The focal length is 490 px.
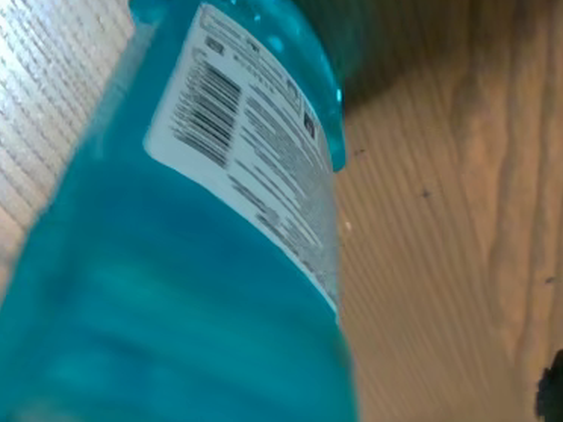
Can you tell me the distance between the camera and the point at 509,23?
158 mm

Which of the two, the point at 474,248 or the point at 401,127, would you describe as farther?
the point at 474,248

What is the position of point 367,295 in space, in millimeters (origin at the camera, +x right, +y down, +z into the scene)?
(43, 42, 243)

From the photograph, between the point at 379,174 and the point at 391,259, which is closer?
the point at 379,174

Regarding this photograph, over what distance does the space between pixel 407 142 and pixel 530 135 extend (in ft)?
0.160

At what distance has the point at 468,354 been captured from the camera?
283mm

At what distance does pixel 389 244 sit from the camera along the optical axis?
221 millimetres

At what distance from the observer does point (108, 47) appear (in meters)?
0.158

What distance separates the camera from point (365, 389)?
0.301 meters

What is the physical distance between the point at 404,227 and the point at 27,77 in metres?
0.156

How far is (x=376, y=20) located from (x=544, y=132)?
3.30 inches

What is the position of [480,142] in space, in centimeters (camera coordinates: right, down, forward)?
(7.7, -2.7, 18.8)

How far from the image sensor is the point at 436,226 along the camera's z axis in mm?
216

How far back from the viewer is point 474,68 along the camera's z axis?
0.168 meters

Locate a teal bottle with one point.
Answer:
(205, 309)

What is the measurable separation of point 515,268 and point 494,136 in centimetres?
8.3

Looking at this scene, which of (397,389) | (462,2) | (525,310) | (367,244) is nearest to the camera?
(462,2)

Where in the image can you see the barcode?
(203, 105)

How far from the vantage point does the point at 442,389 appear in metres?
0.307
